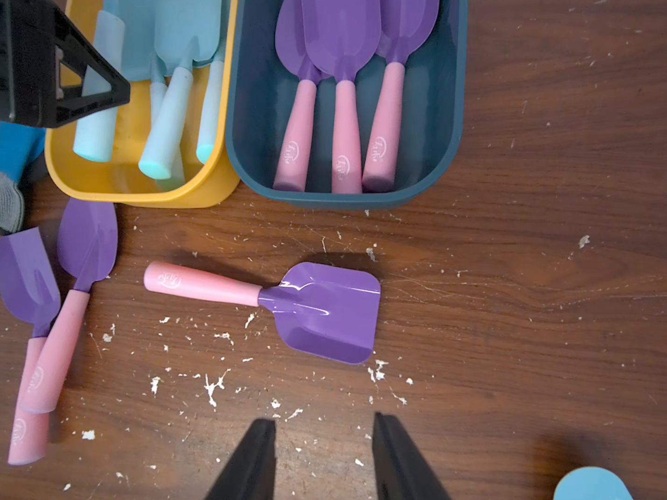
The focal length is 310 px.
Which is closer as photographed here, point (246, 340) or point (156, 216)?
point (246, 340)

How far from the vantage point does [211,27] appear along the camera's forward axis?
0.29m

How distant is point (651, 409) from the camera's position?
0.24 meters

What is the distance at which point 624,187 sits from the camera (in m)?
0.26

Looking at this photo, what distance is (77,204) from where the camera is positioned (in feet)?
1.02

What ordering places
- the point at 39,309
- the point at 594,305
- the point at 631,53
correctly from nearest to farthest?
the point at 594,305, the point at 631,53, the point at 39,309

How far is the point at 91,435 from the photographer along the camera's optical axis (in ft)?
0.93

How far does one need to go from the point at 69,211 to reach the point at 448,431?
0.41 m

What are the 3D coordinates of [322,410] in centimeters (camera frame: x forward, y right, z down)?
(26.2, -1.0, 12.6)

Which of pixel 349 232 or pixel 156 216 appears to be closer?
pixel 349 232

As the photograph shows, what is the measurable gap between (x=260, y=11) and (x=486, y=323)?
30.4 centimetres

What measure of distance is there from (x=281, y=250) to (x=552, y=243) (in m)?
0.22

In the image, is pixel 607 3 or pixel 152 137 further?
pixel 607 3

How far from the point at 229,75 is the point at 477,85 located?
20.8 cm

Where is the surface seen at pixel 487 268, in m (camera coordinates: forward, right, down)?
(0.263, 0.123, 0.015)

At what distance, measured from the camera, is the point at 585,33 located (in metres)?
0.28

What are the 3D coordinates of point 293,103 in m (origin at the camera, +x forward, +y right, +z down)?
(0.280, -0.037, -0.121)

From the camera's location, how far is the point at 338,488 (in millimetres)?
250

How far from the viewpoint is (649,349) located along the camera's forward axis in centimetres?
24.1

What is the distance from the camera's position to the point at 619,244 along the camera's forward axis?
0.25 m

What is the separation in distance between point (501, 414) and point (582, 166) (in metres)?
0.19

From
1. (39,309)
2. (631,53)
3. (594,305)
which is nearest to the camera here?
(594,305)

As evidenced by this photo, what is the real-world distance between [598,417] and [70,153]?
47.5 centimetres
